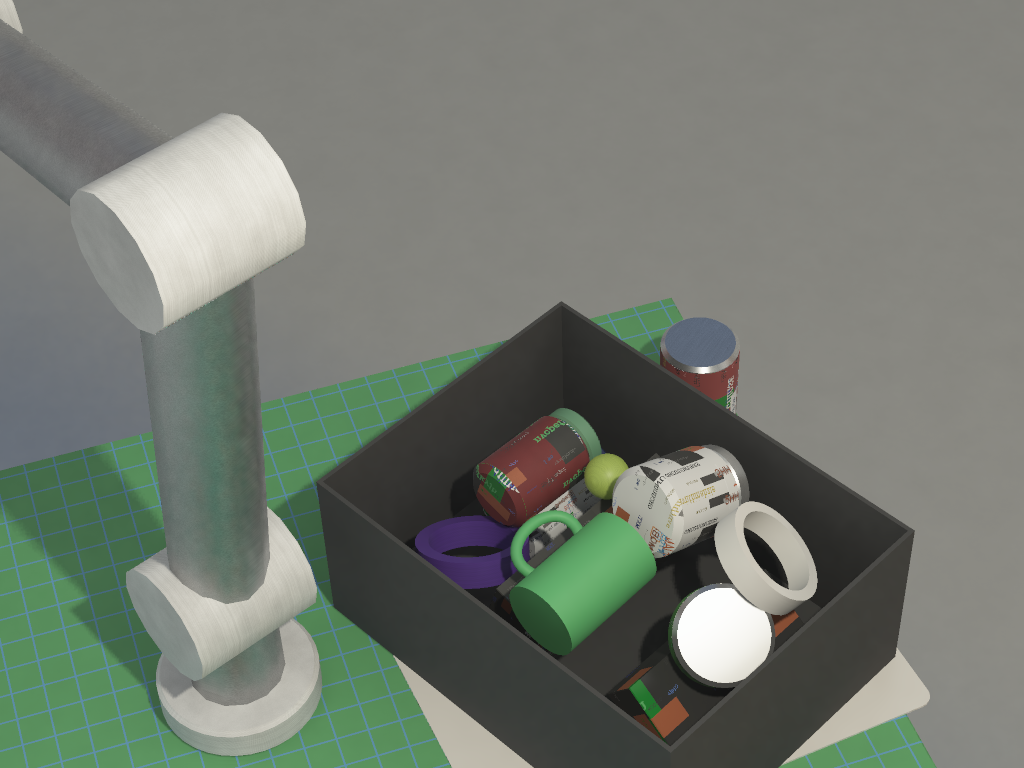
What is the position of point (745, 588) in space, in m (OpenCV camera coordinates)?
(0.189, 0.166, 1.797)

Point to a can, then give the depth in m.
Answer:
(719, 636), 1.805 m

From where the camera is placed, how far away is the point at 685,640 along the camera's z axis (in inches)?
70.97

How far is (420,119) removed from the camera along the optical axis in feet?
12.12

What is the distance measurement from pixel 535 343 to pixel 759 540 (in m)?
0.27

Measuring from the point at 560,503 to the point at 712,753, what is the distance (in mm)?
328

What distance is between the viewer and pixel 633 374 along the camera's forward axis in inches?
78.31

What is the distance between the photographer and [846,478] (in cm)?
311.2

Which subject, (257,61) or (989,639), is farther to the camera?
(257,61)

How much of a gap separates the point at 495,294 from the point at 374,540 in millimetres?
1567

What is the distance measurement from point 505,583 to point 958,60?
2.16 metres

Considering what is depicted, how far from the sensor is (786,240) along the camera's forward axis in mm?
3459

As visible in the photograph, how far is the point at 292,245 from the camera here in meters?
1.49

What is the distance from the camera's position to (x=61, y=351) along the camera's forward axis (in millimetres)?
3336

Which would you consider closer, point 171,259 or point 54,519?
point 171,259

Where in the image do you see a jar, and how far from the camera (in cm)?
(535,467), 191.6 cm

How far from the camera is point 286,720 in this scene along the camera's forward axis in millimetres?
1876

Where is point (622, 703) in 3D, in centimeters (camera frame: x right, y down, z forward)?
(9.1, 26.4, 183.3)
